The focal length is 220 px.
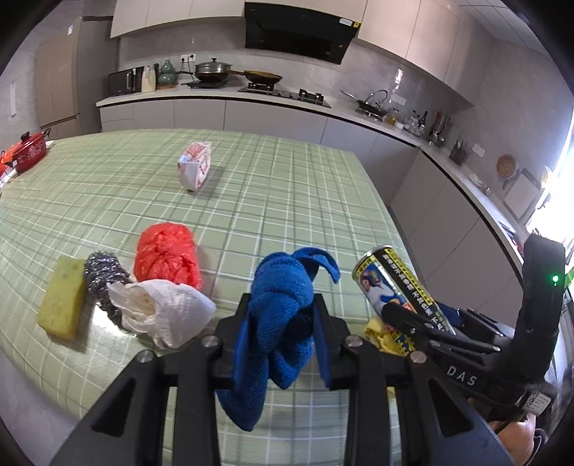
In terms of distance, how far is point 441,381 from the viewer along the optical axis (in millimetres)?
50

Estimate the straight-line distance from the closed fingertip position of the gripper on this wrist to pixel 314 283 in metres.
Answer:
0.126

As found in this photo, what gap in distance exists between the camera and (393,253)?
0.637 feet

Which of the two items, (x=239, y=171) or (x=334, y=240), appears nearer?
(x=334, y=240)

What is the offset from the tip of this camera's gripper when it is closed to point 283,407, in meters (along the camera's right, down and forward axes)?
(0.002, 0.106, 0.020)

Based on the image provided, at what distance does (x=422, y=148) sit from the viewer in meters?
1.427

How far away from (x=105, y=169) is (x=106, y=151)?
115mm

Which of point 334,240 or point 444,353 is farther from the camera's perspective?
point 334,240

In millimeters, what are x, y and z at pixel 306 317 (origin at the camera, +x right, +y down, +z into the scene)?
(13, 38, 108)

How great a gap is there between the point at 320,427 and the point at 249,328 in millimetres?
135

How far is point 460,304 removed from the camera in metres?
0.962

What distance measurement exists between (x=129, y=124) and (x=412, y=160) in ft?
8.117

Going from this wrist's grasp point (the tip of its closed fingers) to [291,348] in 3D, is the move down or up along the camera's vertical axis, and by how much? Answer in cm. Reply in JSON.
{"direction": "down", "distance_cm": 2.0}

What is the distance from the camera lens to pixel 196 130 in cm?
51.7

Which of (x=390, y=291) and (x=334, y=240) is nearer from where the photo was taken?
(x=390, y=291)

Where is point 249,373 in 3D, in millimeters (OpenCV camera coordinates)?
(-15, 63, 93)

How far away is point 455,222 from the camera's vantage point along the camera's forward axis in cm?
108.8

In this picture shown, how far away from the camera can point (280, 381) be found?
0.338 feet

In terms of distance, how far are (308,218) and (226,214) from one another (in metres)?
0.122

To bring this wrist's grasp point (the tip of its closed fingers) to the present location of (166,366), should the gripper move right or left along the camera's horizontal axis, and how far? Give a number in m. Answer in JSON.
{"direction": "left", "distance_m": 0.046}

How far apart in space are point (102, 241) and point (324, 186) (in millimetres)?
391

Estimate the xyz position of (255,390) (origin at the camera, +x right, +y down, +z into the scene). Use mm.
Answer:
(-13, 73, 91)

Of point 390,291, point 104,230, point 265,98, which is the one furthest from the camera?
point 265,98

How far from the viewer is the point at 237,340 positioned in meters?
0.083

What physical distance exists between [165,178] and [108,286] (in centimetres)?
25.5

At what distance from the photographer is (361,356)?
7.0 cm

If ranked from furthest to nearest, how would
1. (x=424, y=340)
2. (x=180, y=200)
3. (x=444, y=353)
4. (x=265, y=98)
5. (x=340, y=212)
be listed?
(x=265, y=98), (x=340, y=212), (x=180, y=200), (x=424, y=340), (x=444, y=353)
